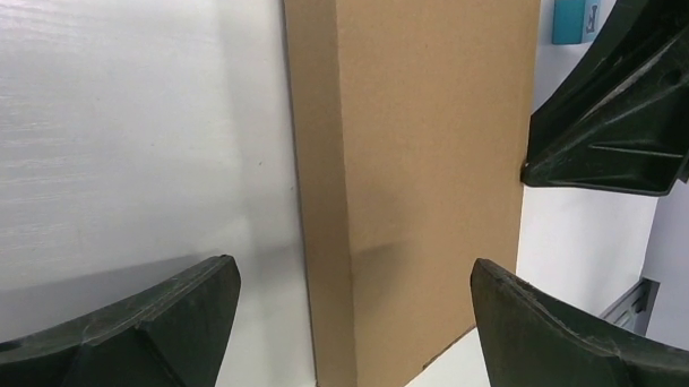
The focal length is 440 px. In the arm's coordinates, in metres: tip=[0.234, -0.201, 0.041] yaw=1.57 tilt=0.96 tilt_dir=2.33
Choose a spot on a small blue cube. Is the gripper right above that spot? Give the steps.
Small blue cube: at (577, 20)
Spot straight below the gripper: (342, 259)
Error right in the image ~ 0.218 m
Error up in the image ~ 0.097 m
Image right, in the arm's axes = (cos(yaw), sin(yaw)) = (cos(1.57), sin(1.57)) = (0.001, 1.000)
Image up, in the arm's axes = (-sin(yaw), cos(yaw)) = (-1.000, 0.001)
Move = error right * image right + error up * image up = 0.218 * (0.001, 1.000) + 0.097 * (-1.000, 0.001) = (-0.097, 0.218) m
Goal = tip + move = (0.234, -0.201) + (-0.097, 0.218) = (0.137, 0.017) m
Length of the move = sqrt((-0.097)**2 + 0.218**2) = 0.239 m
Lined up (within 0.02 m)? 0.239 >= 0.02, so no
